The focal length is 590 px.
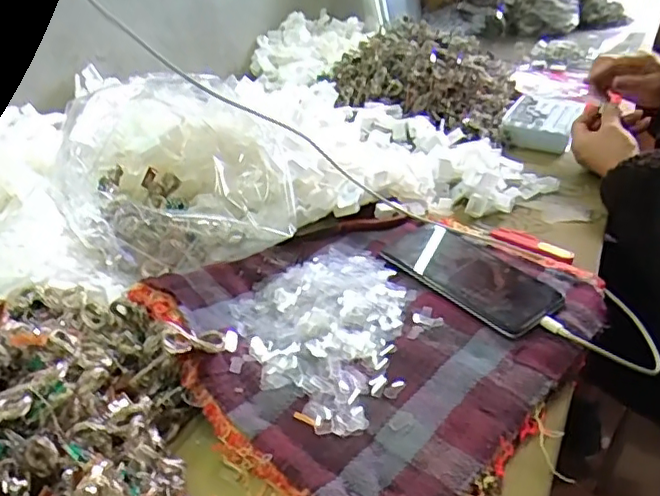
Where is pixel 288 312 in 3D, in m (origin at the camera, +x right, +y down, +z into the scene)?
(-0.035, 0.054, 0.489)

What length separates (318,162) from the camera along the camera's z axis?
0.619 meters

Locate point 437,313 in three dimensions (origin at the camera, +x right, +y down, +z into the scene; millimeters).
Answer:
(90, 55, 494)

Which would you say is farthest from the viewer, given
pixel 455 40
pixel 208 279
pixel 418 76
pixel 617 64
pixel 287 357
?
pixel 455 40

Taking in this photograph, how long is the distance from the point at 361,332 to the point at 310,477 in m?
0.134

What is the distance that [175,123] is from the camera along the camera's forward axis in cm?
63.9

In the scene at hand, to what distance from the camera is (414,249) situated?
1.865 ft

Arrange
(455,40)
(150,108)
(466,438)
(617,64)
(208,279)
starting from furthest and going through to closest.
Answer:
(455,40), (617,64), (150,108), (208,279), (466,438)

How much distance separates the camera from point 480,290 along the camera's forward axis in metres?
0.507

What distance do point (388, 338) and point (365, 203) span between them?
20.6 cm

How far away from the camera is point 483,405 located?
16.15 inches

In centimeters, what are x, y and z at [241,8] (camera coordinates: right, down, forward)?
(-15.3, -41.4, 101.4)

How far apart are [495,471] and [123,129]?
500 mm

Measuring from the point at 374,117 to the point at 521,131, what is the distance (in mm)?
214

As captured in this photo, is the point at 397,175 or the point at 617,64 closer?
the point at 397,175

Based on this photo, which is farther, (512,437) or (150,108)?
(150,108)

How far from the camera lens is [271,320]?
0.485m

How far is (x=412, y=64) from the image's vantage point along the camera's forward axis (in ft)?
2.993

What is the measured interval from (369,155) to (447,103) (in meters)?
0.293

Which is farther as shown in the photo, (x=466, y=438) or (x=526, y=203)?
(x=526, y=203)

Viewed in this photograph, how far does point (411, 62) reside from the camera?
0.916 metres

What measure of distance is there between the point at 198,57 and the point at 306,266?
620mm

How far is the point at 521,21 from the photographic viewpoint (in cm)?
165.5
